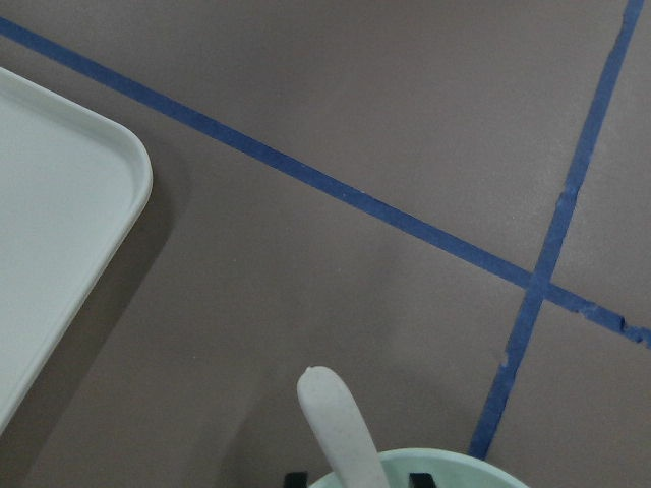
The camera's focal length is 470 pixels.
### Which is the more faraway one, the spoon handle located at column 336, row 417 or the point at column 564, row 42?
the point at column 564, row 42

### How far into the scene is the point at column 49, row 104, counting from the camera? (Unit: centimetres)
25.0 cm

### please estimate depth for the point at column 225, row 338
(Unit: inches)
9.2 in

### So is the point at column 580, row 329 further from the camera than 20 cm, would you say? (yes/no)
yes

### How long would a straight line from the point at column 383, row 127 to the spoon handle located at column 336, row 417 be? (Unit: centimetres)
16.9 cm

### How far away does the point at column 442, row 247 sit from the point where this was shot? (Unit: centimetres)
25.3 cm

